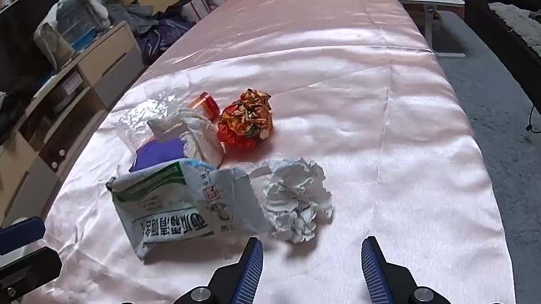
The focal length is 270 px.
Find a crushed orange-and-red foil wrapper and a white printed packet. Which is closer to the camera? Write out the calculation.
Crushed orange-and-red foil wrapper: at (244, 125), depth ≈ 19.9 cm
White printed packet: at (182, 198), depth ≈ 14.4 cm
Depths: 14.4 < 19.9
Answer: white printed packet
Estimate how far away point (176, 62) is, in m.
0.415
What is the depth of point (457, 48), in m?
0.996
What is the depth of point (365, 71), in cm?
26.8
